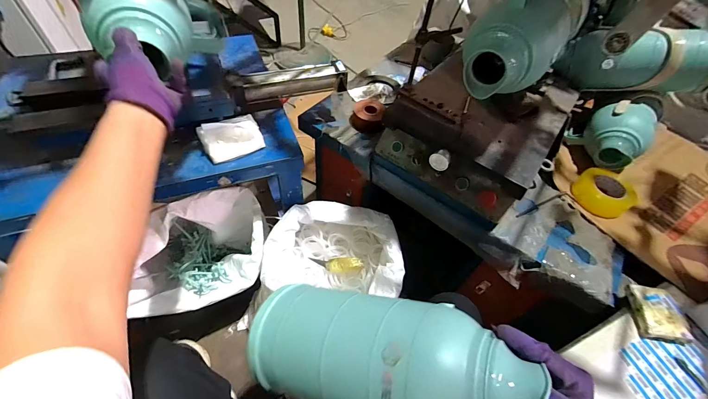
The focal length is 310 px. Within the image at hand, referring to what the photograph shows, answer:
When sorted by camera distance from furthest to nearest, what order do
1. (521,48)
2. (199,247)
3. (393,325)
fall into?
(199,247)
(521,48)
(393,325)

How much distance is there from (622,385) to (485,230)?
0.355m

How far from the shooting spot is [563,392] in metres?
0.308

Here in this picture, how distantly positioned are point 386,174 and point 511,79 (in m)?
0.390

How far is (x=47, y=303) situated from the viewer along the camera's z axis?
0.244 meters

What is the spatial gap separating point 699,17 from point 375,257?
75.3 centimetres

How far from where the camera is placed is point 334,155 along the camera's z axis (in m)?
0.959

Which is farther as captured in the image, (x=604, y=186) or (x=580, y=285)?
(x=604, y=186)

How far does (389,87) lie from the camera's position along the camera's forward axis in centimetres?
103.8

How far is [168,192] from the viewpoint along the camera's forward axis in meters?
0.644

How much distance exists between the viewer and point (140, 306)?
2.497 feet

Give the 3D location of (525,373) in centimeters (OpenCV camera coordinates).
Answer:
(16.6, 16.8, 30.0)

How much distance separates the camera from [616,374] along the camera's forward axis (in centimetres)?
54.2

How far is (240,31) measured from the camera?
2118mm

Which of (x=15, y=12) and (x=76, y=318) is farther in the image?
(x=15, y=12)

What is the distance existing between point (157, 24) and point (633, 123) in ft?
3.469

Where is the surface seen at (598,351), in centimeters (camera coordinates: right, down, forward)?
(44.2, 27.4, 56.1)

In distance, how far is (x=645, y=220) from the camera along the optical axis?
0.766 m

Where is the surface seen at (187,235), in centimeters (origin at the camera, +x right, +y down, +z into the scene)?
(-49.6, 10.8, 92.4)

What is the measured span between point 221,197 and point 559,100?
92.5cm

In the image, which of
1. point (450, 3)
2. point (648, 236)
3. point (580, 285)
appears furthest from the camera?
point (450, 3)

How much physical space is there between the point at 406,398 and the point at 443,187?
1.771 ft

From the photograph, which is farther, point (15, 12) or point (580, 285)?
point (15, 12)
